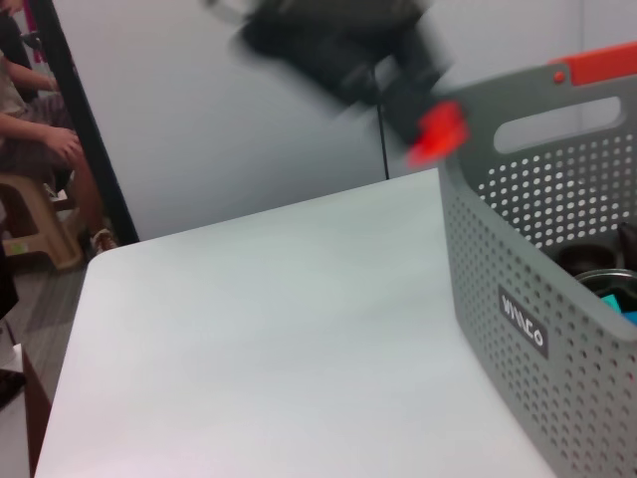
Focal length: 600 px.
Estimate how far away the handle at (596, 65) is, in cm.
46.0
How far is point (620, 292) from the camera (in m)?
0.472
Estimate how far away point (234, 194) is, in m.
0.902
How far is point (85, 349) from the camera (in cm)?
59.3
